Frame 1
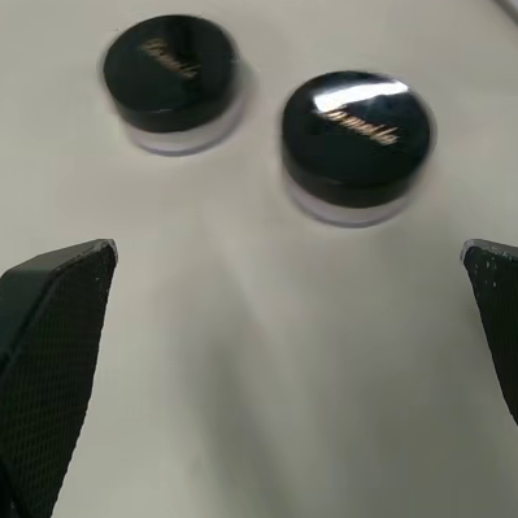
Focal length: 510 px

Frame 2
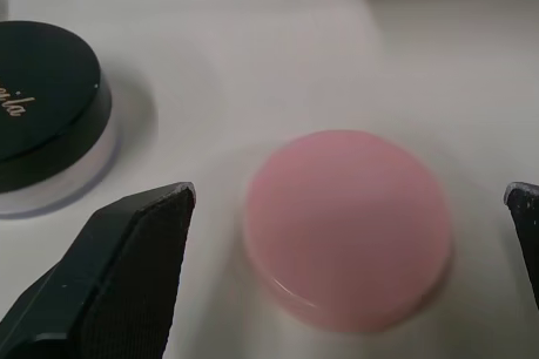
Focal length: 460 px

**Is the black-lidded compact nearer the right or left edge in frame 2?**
left

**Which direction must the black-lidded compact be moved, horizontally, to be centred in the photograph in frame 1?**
left

